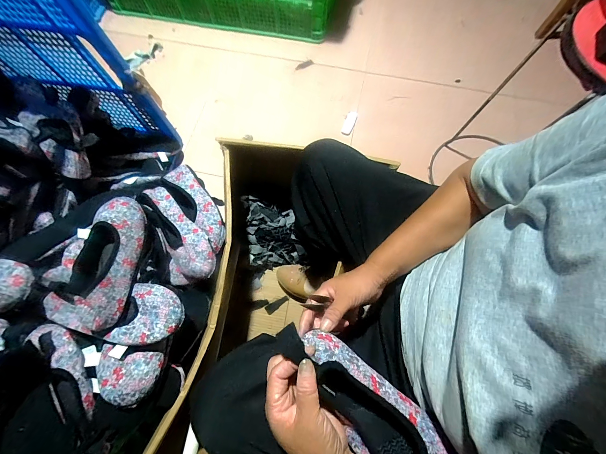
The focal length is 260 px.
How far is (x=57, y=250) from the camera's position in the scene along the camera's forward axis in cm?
52.8

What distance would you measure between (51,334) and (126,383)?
0.165m

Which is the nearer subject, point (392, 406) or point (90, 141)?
point (392, 406)

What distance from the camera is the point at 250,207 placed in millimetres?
787

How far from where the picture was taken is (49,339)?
0.457 m

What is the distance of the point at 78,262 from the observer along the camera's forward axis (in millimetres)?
444

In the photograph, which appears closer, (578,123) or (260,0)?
(578,123)

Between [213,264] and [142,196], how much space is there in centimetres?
22.5

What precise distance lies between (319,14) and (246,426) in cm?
145.3

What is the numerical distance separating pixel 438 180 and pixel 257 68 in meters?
0.925

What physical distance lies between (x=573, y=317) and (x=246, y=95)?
1400mm

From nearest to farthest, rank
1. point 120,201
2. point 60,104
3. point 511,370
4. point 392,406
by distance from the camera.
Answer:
point 511,370
point 392,406
point 120,201
point 60,104

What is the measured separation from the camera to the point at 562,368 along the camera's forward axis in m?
0.192

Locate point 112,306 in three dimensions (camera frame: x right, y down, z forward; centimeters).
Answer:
(-32.9, 13.8, 45.3)

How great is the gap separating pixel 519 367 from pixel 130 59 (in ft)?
5.270

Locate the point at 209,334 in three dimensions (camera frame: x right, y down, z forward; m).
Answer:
(-0.185, 0.215, 0.521)

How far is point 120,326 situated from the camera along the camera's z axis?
1.526 ft

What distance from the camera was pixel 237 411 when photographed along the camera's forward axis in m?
0.329

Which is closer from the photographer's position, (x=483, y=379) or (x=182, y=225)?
(x=483, y=379)

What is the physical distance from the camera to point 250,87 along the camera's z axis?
126.0 centimetres

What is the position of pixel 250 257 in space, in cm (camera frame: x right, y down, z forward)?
(-15.9, 9.3, 79.8)

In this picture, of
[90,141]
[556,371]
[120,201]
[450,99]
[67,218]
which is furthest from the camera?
[450,99]

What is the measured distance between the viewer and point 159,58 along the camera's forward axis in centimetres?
120.3
